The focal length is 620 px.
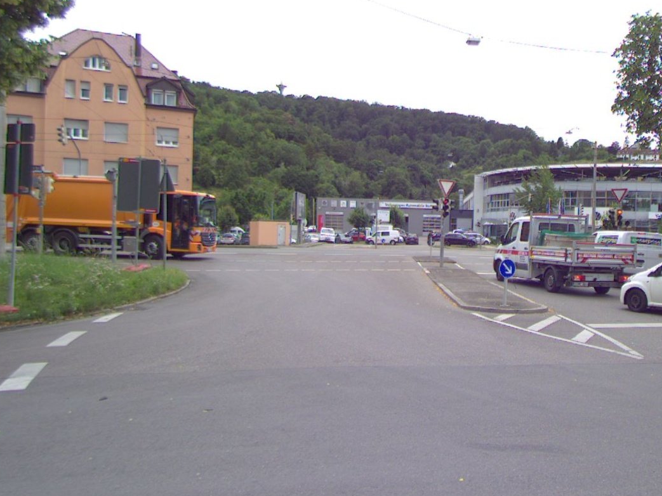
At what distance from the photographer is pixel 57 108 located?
184 feet

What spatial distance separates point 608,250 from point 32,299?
14078 millimetres

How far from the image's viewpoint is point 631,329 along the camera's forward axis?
991 centimetres

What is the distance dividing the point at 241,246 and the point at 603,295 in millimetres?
21350

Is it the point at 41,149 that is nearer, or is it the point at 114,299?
the point at 114,299

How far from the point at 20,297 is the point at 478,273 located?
1387 cm

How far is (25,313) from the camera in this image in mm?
12159

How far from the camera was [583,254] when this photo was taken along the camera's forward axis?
16861 mm

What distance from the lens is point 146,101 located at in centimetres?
5777

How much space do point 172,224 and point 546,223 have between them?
15.9 meters

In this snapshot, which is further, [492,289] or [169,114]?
[169,114]

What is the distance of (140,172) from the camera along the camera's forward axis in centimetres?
2051

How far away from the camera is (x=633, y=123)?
36275 millimetres

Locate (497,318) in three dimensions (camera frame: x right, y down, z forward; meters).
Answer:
(3.06, 1.24, 11.13)

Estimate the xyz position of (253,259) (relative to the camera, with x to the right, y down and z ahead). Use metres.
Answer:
(-2.95, 0.46, 25.86)

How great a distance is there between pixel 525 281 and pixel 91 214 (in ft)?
60.5

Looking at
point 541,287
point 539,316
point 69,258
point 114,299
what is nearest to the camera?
point 539,316

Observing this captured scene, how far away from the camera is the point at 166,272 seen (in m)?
18.1

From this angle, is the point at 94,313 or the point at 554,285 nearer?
the point at 94,313

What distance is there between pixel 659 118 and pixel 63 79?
4704 centimetres

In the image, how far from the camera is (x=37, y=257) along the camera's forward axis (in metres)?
17.8

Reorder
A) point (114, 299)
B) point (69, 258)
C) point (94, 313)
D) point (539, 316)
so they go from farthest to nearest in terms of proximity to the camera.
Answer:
point (69, 258)
point (114, 299)
point (94, 313)
point (539, 316)

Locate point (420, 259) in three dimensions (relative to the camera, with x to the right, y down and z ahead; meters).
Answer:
(4.14, 0.50, 28.24)
